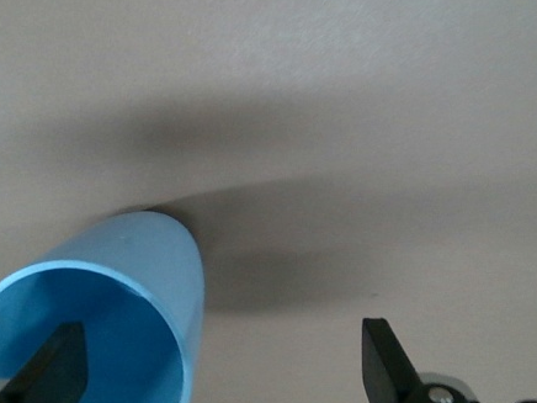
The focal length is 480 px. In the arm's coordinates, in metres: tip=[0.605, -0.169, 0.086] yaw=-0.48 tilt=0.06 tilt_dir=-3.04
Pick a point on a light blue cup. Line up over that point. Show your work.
Light blue cup: pixel (125, 277)
Spot straight below the gripper: (242, 240)
Gap right in the image: about -0.032 m
Gap up in the image: about 0.020 m, ignoring height (the point only appears below the landing spot because of the viewpoint)
Image right, in the arm's axes = (cos(yaw), sin(yaw)) = (cos(-0.48), sin(-0.48)) = (0.887, -0.462)
Image up, in the arm's axes = (-sin(yaw), cos(yaw)) = (0.462, 0.887)
Move = gap right * image right + gap up * image up = -0.032 * (0.887, -0.462) + 0.020 * (0.462, 0.887) = (-0.019, 0.033) m
Target = tip + move = (0.605, -0.169) + (-0.019, 0.033) = (0.586, -0.136) m
Length of the move = sqrt((-0.019)^2 + 0.033^2) = 0.038 m
Lined up before moving (within 0.02 m)? 0.038 >= 0.02, so no
